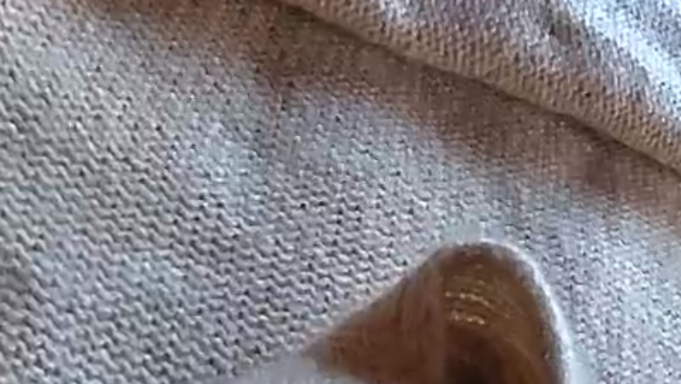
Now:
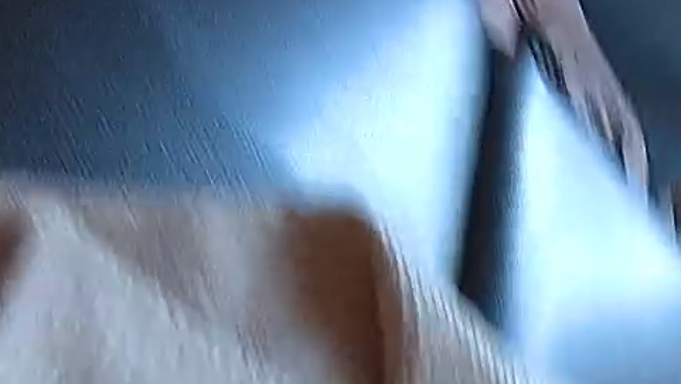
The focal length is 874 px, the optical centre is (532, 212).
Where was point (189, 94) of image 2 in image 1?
out of view
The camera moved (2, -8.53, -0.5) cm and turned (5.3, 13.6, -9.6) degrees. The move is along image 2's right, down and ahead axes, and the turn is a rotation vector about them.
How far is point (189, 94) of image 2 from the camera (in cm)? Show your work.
In image 1: out of view, so can't triangulate
Depth ≈ 23.2 cm
